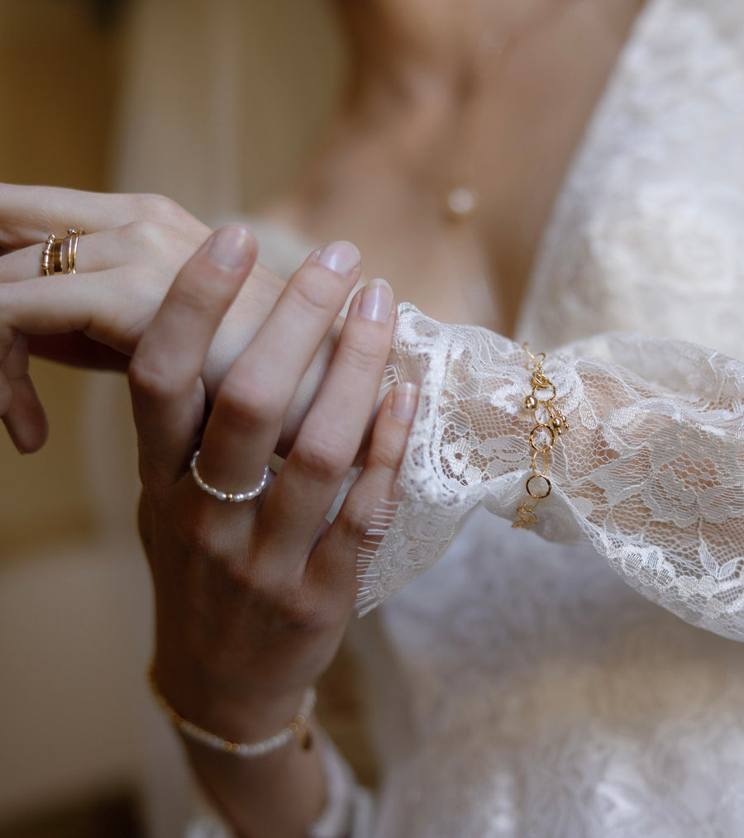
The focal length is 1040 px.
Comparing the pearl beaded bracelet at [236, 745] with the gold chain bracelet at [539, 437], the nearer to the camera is the gold chain bracelet.
